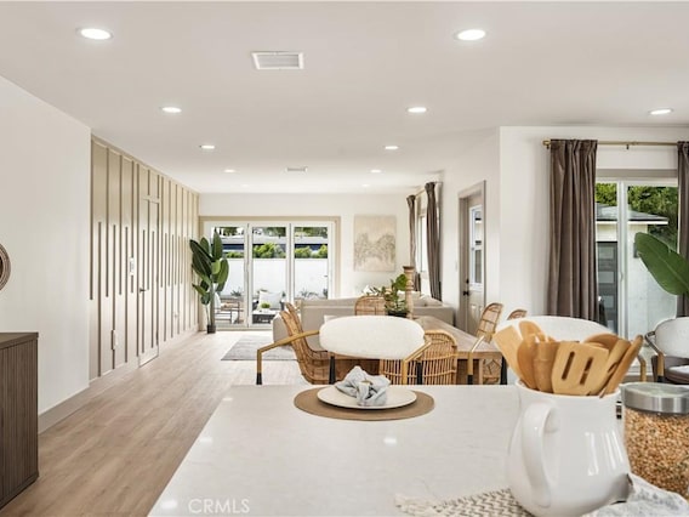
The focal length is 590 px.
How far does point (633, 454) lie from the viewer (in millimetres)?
852

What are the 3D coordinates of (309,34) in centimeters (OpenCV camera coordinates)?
(-19, -120, 317)

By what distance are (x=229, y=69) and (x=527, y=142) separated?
9.80ft

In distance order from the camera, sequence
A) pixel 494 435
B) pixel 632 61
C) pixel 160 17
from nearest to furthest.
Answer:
pixel 494 435
pixel 160 17
pixel 632 61

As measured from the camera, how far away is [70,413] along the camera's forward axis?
4.91 metres

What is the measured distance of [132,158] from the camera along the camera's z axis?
6939 millimetres

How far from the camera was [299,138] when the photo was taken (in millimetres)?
6005

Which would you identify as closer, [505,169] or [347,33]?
[347,33]

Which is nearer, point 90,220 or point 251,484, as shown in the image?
point 251,484

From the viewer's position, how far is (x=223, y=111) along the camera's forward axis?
4821mm

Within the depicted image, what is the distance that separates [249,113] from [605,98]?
110 inches

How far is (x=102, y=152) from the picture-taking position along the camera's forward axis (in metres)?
5.94

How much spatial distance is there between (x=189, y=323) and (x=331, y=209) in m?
3.34

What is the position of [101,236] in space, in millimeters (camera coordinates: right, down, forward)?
(-2407, -222, 5808)

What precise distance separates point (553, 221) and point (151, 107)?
11.8 feet

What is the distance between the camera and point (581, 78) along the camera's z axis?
13.2 feet

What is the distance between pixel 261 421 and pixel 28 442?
2.67 meters

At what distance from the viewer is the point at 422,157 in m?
7.04

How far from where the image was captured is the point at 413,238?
34.3 ft

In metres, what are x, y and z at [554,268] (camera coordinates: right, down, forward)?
(1.87, 0.09, 5.35)

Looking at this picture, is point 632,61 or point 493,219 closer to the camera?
point 632,61

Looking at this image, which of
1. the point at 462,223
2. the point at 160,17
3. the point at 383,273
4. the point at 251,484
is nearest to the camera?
the point at 251,484

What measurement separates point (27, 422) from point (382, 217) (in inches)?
333
